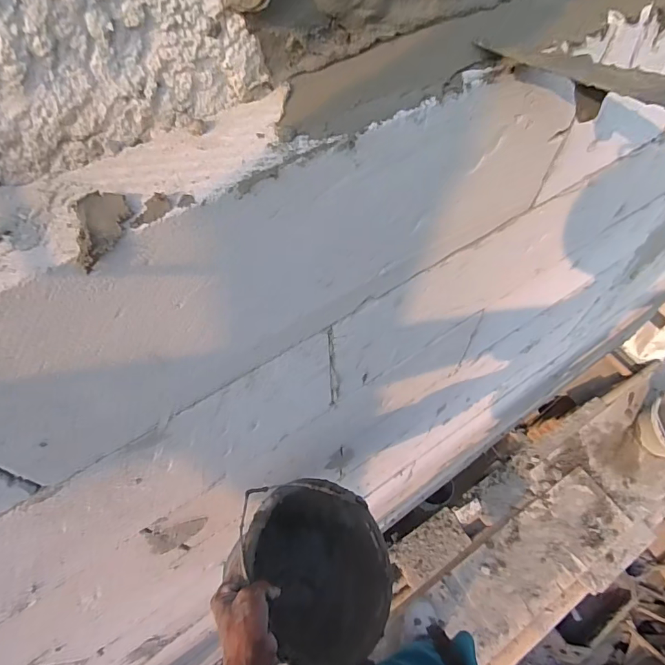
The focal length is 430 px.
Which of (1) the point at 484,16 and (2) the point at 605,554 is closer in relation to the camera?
(1) the point at 484,16

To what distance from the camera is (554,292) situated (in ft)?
2.927

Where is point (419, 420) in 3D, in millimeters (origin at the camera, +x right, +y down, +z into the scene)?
(209, 213, 1014)

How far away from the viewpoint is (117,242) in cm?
25.2

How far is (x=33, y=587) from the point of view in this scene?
18.09 inches

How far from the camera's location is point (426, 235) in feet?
1.439

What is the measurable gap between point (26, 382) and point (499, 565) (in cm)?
137.7

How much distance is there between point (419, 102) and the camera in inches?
12.64

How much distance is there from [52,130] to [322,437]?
1.750 ft

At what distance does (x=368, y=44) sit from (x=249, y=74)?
0.099 metres

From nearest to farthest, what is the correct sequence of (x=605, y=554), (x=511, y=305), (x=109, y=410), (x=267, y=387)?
1. (x=109, y=410)
2. (x=267, y=387)
3. (x=511, y=305)
4. (x=605, y=554)

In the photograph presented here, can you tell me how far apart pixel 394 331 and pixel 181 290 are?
0.321 m

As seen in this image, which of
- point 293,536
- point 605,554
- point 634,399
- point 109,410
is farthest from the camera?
point 634,399

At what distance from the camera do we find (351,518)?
656 mm

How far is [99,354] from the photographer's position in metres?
0.300

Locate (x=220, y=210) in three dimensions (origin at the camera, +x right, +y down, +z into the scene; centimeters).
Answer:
(-7.0, -7.5, 28.0)

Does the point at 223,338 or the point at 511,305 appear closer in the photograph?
the point at 223,338

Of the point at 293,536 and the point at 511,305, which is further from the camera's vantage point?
the point at 511,305

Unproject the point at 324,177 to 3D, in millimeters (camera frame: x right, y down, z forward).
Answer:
(-6, -106, 311)

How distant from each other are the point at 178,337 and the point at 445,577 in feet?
4.147

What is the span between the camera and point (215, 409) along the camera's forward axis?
440 millimetres

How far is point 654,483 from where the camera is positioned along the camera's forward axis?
138.1 cm

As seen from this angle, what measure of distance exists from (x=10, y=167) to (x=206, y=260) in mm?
121
